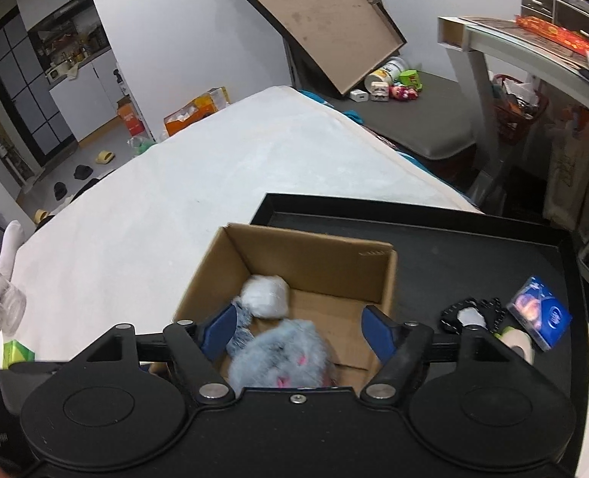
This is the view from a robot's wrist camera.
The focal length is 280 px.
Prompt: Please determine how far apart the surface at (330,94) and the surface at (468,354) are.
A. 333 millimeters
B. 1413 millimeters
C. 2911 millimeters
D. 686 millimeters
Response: D.

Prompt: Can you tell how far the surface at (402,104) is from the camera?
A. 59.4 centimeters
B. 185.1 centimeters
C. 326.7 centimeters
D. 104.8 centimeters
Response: A.

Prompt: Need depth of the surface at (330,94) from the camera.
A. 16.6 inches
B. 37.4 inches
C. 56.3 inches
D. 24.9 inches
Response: D.

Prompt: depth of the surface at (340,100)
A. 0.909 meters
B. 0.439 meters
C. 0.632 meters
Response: C.

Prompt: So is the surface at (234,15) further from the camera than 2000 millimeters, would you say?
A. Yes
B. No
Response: B.

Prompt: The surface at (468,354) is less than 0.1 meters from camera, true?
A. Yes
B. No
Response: A.

